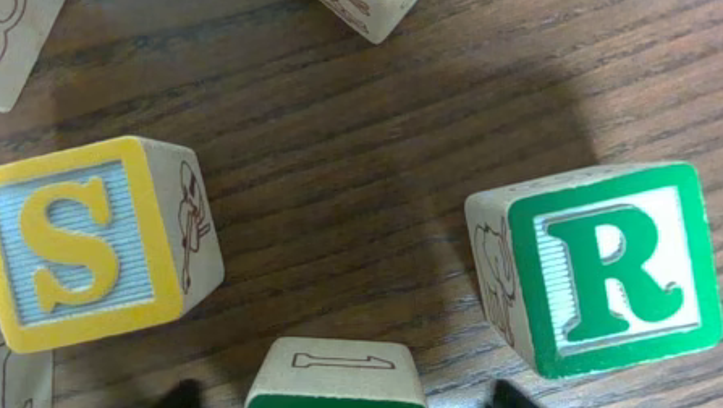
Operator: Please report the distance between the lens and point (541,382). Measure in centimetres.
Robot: 11.3
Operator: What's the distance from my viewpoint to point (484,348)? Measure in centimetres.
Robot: 11.3
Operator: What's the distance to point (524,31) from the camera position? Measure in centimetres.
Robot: 11.0
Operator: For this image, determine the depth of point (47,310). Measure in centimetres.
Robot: 8.0
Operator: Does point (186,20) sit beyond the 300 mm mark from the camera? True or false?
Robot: false
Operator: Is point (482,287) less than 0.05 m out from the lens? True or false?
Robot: false
